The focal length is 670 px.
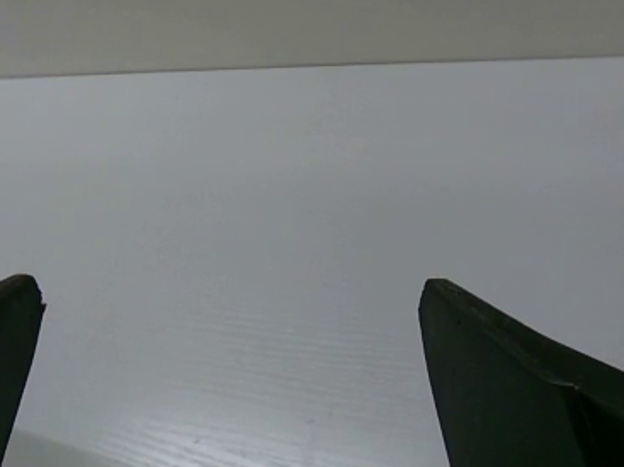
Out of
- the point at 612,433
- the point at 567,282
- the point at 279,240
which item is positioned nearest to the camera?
the point at 612,433

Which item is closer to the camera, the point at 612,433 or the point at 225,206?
the point at 612,433

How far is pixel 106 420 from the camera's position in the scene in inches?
17.06

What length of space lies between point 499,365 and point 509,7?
12.68 inches

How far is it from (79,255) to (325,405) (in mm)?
220

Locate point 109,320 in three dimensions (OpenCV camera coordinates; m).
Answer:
(-0.142, 0.061, 0.459)

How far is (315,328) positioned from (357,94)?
0.532ft

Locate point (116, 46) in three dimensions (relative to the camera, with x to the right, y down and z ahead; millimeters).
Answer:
(-150, -143, 494)

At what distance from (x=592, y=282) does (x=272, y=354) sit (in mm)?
185

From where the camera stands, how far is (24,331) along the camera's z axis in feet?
0.449

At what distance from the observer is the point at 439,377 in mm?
139

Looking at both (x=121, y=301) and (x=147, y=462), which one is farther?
(x=121, y=301)

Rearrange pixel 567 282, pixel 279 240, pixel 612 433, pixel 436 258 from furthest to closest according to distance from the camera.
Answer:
pixel 279 240 → pixel 436 258 → pixel 567 282 → pixel 612 433

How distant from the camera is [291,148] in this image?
1.503ft

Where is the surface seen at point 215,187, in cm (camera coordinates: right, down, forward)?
(-6.9, -3.3, 46.7)

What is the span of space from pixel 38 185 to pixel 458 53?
1.108 ft

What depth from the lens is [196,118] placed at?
0.494m

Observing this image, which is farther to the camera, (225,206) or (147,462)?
(225,206)

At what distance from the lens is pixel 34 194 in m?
0.522

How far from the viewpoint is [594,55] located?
16.08 inches

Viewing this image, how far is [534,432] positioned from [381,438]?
0.296m

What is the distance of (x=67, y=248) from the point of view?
1.615 ft

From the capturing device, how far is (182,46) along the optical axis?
478 millimetres
